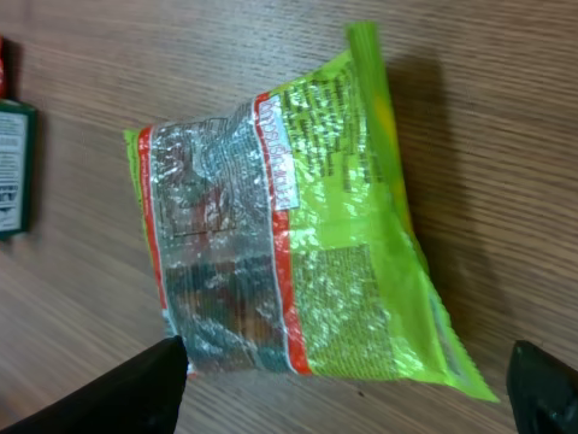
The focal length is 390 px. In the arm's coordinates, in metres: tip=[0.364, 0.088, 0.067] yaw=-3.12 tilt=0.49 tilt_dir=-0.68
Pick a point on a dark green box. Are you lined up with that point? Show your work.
Dark green box: pixel (1, 121)
Going straight down, the gripper lands at: (401, 294)
Gap right in the picture ≈ -0.265 m
Gap up in the picture ≈ 0.075 m
Picture right, in the arm's axes = (cos(yaw), sin(yaw)) = (cos(-3.12), sin(-3.12)) = (-1.000, -0.022)
Picture up, in the arm's axes = (-sin(yaw), cos(yaw)) = (0.022, -1.000)
Move = gap right × picture right + gap up × picture up = -0.265 × (-1.000, -0.022) + 0.075 × (0.022, -1.000) = (0.267, -0.069) m
New position = tip + move = (0.364, 0.088) + (0.267, -0.069) = (0.631, 0.019) m
Distance to move = √(0.267² + (-0.069)²) = 0.276 m
Lined up (within 0.02 m)? 0.276 ≥ 0.02, so no
